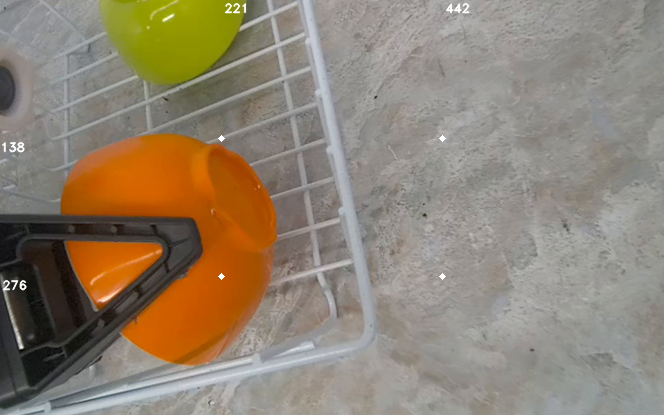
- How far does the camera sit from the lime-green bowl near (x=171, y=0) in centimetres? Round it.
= 31
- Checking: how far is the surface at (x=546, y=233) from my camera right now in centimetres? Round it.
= 27
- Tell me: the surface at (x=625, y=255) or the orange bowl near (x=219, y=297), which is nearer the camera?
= orange bowl near (x=219, y=297)
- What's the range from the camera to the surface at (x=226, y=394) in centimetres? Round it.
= 31
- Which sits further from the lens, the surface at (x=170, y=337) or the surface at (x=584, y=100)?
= surface at (x=584, y=100)
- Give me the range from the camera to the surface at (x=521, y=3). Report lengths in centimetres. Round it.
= 31
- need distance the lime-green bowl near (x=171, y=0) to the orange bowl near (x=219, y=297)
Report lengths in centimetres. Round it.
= 20
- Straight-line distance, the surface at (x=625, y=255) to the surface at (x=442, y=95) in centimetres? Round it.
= 14
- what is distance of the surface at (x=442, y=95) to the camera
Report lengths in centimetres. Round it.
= 31
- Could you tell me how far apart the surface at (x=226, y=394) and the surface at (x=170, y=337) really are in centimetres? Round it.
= 12
